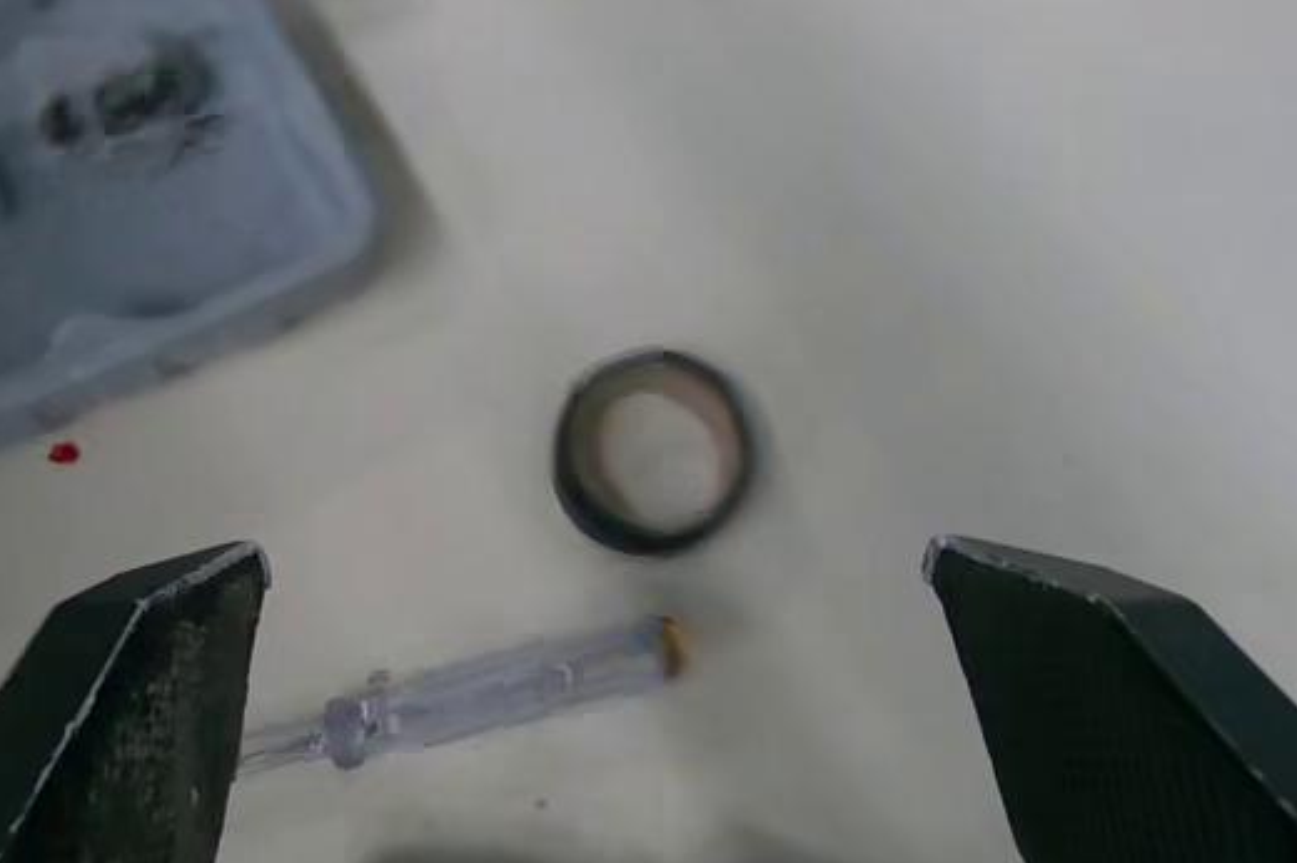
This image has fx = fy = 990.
Q1. Quick check: the black tape roll at 599,512 wider than 2 centimetres?
[1] No
[2] Yes
A1. 2

Q2. How far does the camera sit from the black tape roll at 599,512?
[1] 11.3 centimetres
[2] 6.3 centimetres
[3] 3.5 centimetres
[4] 20.2 centimetres
A2. 4

